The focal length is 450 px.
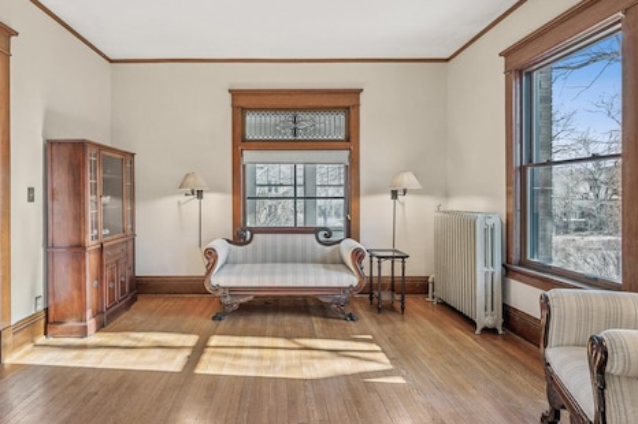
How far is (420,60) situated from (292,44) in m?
1.67

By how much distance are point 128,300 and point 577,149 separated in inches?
174

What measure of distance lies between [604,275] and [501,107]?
1790 millimetres

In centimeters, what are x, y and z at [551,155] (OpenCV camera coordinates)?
(186, -46, 384)

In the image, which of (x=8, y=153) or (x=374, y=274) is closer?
(x=8, y=153)

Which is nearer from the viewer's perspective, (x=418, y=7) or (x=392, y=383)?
(x=392, y=383)

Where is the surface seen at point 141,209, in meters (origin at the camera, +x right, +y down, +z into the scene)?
(-2.17, -0.03, 5.36)

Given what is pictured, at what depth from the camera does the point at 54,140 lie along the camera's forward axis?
3.81 meters

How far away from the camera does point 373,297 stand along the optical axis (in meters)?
5.39

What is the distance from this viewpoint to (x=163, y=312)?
15.3 ft

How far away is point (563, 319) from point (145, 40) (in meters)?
4.45

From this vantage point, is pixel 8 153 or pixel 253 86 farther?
pixel 253 86

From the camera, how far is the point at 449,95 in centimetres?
558

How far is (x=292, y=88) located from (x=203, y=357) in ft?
11.0

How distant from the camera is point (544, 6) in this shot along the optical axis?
12.1 feet

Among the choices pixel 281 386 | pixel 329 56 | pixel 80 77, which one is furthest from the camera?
pixel 329 56

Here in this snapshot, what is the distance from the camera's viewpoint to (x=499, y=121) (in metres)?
4.41

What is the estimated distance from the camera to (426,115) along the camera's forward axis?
5.63m

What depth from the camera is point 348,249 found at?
4.80 metres

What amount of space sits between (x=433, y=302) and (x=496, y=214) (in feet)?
4.64

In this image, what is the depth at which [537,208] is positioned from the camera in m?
4.07

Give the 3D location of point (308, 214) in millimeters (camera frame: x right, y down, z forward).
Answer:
(-145, 24, 5667)

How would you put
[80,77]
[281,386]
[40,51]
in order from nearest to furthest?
[281,386]
[40,51]
[80,77]
